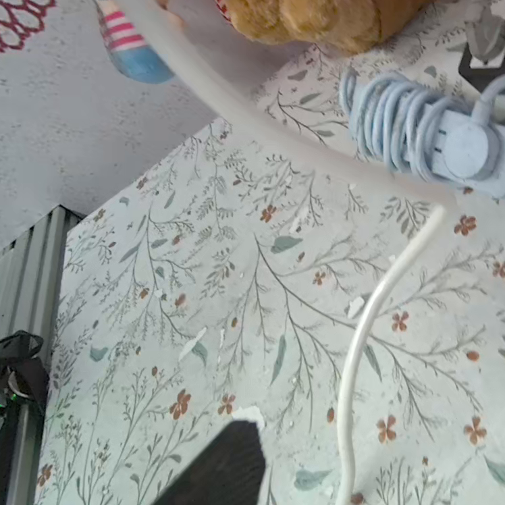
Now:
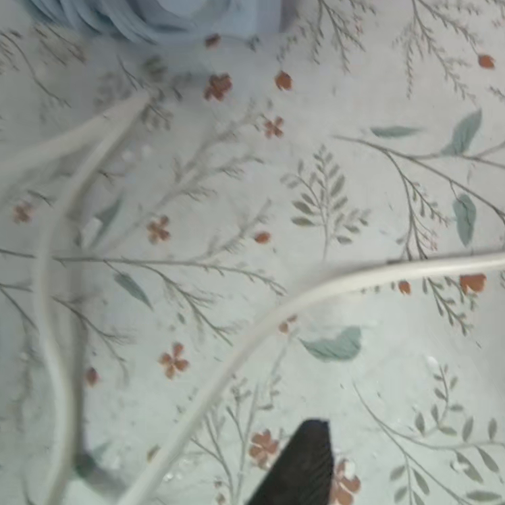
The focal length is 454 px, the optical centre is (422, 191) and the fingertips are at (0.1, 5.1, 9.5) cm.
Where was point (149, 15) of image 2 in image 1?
[434, 166]
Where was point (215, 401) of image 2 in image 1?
[408, 477]
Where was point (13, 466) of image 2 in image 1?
[269, 457]
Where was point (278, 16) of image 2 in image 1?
out of view
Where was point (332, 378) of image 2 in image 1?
[504, 504]
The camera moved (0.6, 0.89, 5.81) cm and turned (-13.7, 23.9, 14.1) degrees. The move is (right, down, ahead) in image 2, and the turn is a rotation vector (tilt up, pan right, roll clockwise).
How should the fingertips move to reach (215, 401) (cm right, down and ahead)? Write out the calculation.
Match in image 1: (408, 477)
Lens distortion: small, but non-square pixels can throw off triangulation
Depth ≈ 20.3 cm
Right of the camera ≈ -9.2 cm
Down from the camera ≈ 8.8 cm
Offset = (right, down, depth) − fingertips = (-9.2, 8.8, 20.3) − (0.1, 5.1, 9.5) = (-9.3, 3.7, 10.8) cm
Between the fingers? no
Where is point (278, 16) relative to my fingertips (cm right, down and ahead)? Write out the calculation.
Match in image 1: out of view, so can't triangulate
Depth ≈ 24.6 cm
Right of the camera ≈ -7.8 cm
Down from the camera ≈ -8.9 cm
Offset = (right, down, depth) − fingertips = (-7.8, -8.9, 24.6) − (0.1, 5.1, 9.5) = (-7.9, -14.0, 15.1) cm
Between the fingers? no
